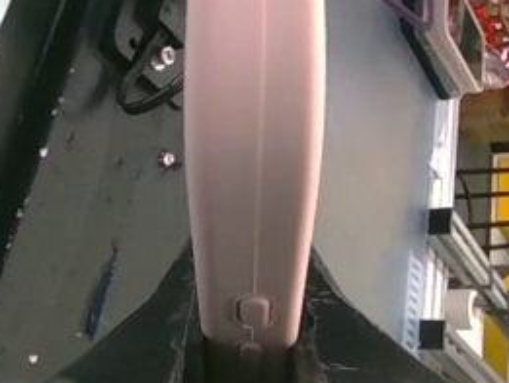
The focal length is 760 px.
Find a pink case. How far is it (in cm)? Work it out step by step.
Location: (254, 112)
Endpoints: (184, 111), (322, 116)
Size in the image = √((322 − 184)² + (116 − 111)²) = 138 px
Actual size ≈ 1.2 cm
Distance = focal length × actual size ÷ size in the image = 760 × 1.2 ÷ 138 = 6.6 cm
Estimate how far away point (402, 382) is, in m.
0.077
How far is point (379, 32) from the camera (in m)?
0.737
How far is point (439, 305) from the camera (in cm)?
82.7
